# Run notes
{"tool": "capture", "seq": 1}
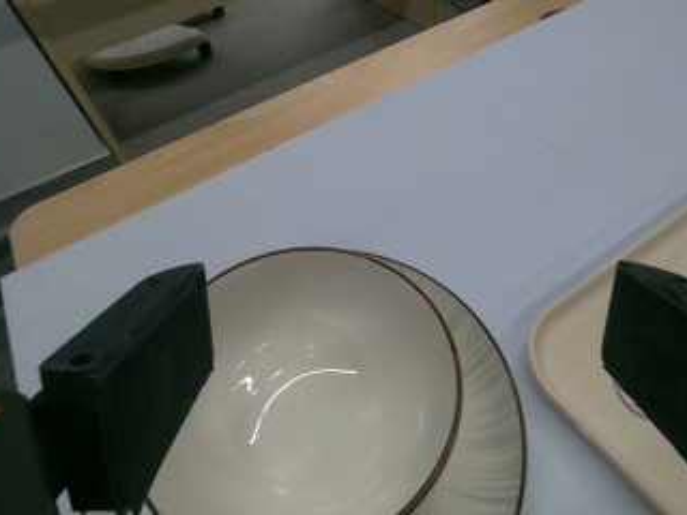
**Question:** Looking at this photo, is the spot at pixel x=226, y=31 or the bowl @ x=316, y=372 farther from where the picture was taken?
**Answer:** the spot at pixel x=226, y=31

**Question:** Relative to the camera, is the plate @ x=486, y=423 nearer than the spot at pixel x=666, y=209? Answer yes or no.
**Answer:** yes

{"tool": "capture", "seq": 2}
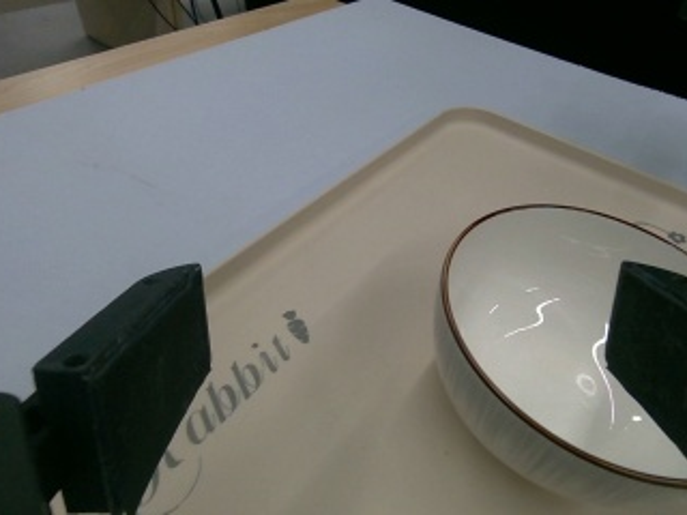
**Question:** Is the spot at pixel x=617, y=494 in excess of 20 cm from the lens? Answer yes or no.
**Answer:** no

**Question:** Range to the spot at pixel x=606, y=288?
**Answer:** about 18.5 cm

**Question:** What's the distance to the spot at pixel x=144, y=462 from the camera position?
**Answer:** about 7.0 cm

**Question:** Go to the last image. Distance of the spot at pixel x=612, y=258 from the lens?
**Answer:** about 18.8 cm

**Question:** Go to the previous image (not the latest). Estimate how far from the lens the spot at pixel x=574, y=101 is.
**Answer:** about 35.3 cm

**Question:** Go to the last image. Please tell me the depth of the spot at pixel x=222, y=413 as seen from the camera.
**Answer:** about 18.8 cm

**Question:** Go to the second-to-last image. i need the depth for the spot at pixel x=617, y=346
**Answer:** about 9.0 cm

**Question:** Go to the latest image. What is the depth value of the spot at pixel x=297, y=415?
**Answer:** about 19.0 cm

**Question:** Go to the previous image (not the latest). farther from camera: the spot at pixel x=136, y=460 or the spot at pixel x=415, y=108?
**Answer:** the spot at pixel x=415, y=108

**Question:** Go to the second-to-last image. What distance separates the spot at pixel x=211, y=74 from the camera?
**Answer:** about 173.7 cm

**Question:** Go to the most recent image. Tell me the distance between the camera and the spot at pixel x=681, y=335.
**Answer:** about 7.3 cm

